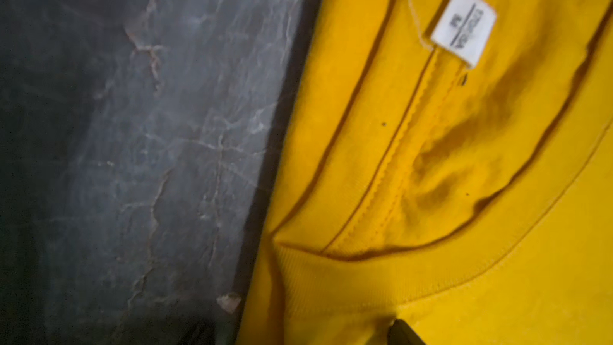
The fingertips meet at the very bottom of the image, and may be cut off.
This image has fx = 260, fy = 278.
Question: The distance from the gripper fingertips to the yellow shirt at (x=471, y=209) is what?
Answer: Around 73 mm to the yellow shirt.

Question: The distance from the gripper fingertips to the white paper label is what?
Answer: Around 105 mm to the white paper label.

